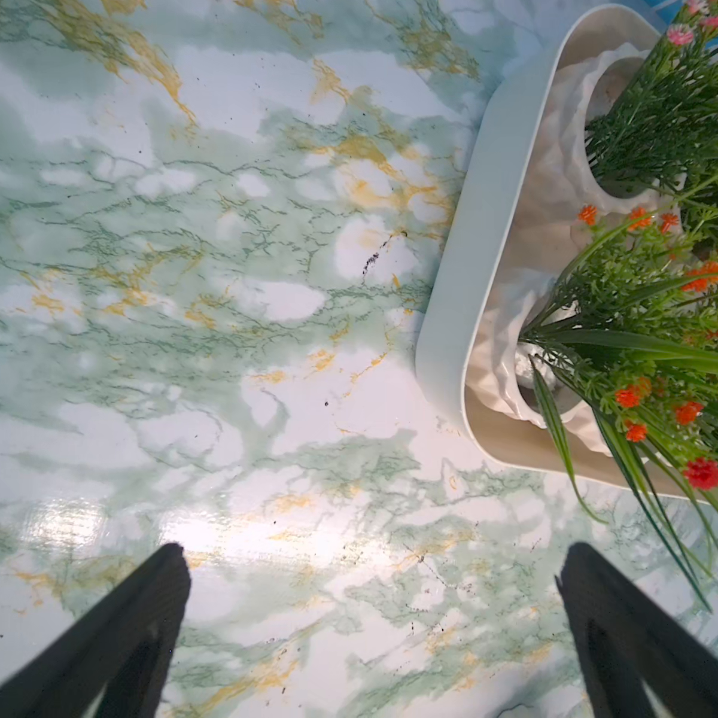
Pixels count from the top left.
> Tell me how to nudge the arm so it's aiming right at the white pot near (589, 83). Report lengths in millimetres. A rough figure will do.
Adjust 117 millimetres to the right and 104 millimetres up.
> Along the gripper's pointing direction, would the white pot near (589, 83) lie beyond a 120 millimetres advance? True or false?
true
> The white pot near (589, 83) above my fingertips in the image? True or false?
True.
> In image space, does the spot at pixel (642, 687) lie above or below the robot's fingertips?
In the picture, the spot at pixel (642, 687) is below the robot's fingertips.
